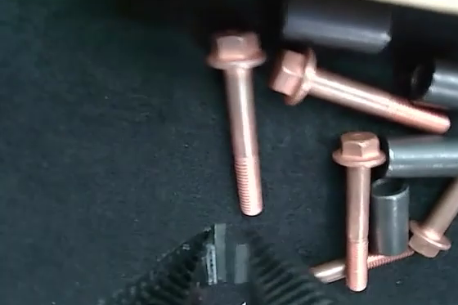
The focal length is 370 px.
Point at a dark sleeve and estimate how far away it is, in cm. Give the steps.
Location: (390, 217)
Opposite edges: (370, 217), (408, 217)
Size in pixels = 408 − 370 = 38 px
Real size ≈ 1.5 cm
Depth = focal length × real size ÷ size in pixels = 370 × 1.5 ÷ 38 = 14.6 cm
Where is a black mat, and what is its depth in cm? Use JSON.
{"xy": [99, 158], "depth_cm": 14.4}
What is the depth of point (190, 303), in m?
0.10
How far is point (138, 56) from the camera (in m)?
0.13
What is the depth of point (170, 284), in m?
0.10
